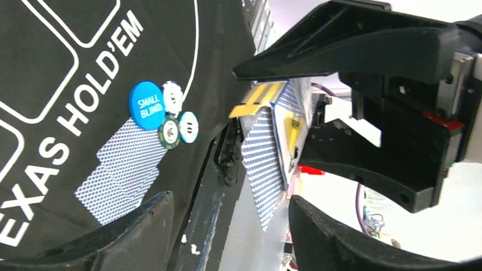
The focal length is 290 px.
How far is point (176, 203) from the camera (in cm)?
35.7
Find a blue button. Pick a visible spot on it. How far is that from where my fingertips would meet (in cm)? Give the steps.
Where the fingertips would meet: at (229, 197), depth ≈ 14.9 cm
Blue button: at (147, 108), depth ≈ 29.9 cm
Ahead = object depth − fingertip depth = 29.9 − 14.9 = 15.0 cm
Right of the fingertips ≈ -8.7 cm
Down from the fingertips ≈ -7.4 cm
Straight-line distance = √(ahead² + right² + down²) = √(15.0² + (-8.7)² + (-7.4)²) = 18.9 cm
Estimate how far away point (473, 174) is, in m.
2.353
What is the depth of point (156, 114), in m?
0.311
